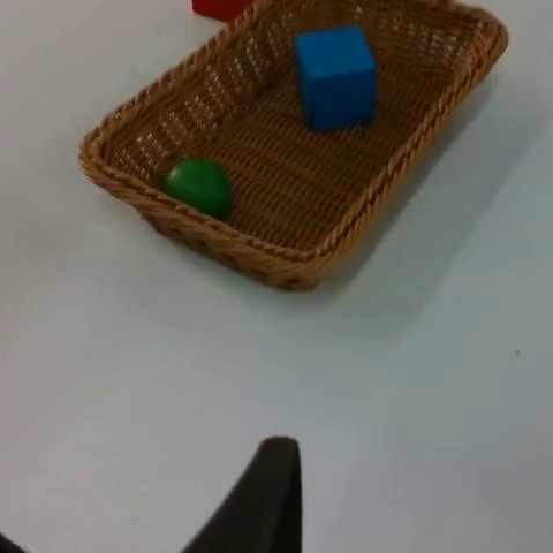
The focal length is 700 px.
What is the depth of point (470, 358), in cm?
44.0
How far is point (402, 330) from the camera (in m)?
0.451
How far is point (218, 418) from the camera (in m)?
0.409
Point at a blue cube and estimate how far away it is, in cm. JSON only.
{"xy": [335, 77], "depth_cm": 49.6}
